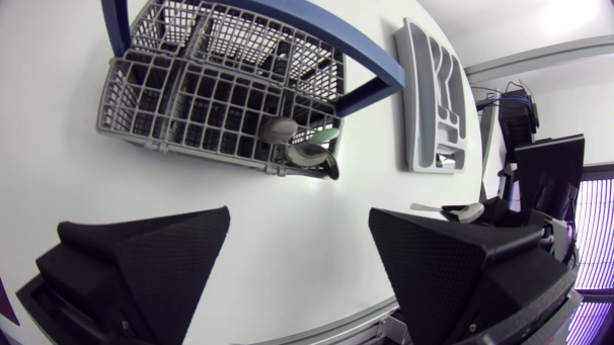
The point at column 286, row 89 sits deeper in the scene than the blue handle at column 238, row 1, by 4.6 inches.
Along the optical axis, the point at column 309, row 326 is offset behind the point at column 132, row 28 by 8.8 inches.
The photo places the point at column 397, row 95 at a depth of 17.7 inches.
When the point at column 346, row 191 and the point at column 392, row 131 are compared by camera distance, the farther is the point at column 392, row 131.
